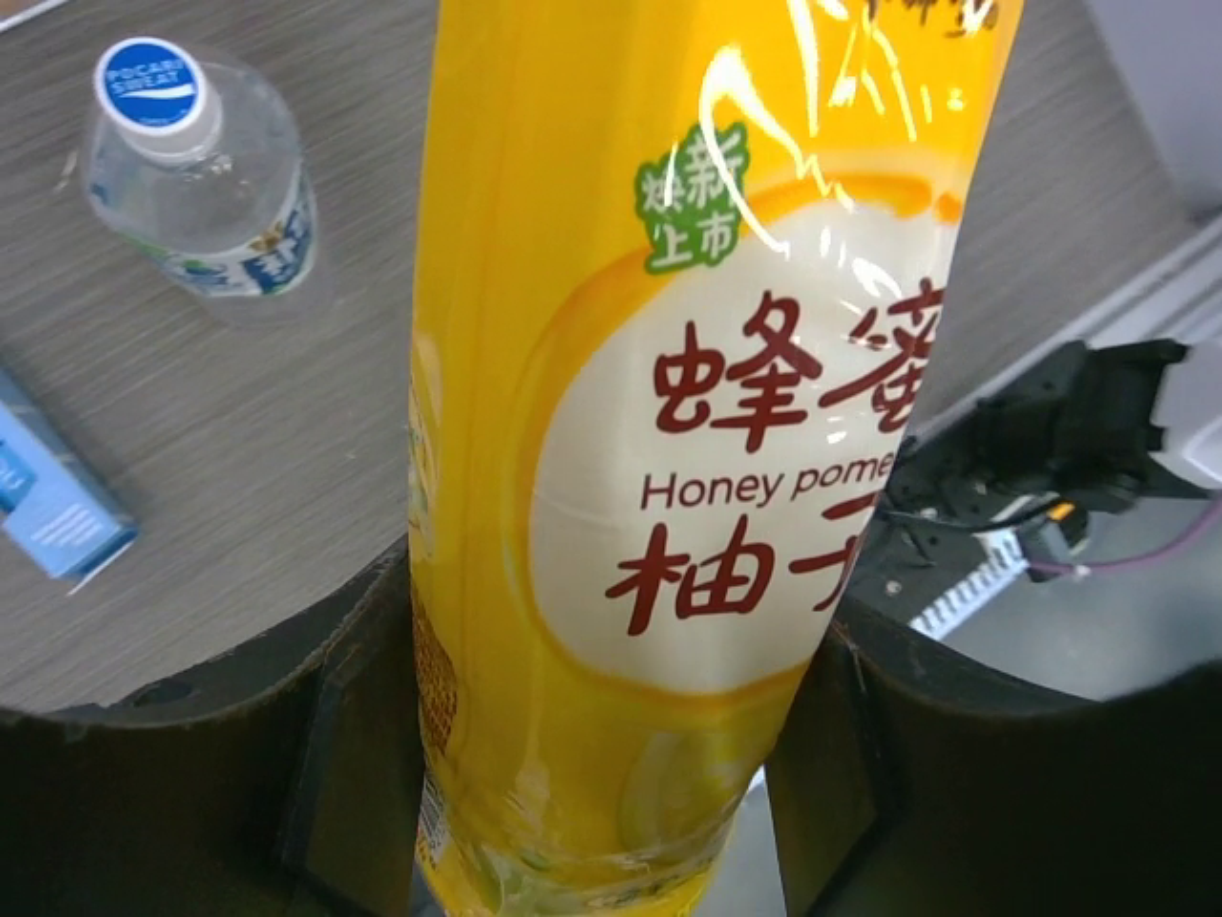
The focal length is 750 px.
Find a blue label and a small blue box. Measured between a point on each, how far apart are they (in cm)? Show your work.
Blue label: at (149, 85), depth ≈ 21.6 cm
Small blue box: at (62, 516), depth ≈ 35.1 cm
Offset across the image ≈ 18.5 cm
Depth offset = 35.1 − 21.6 = 13.5 cm
Distance = √(offset across the image² + depth offset²) = √(18.5² + 13.5²) = 22.9 cm
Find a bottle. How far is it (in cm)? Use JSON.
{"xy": [193, 172], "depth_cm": 23.6}
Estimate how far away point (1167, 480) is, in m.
0.380
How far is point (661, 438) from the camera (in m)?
0.065
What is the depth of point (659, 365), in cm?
6.2
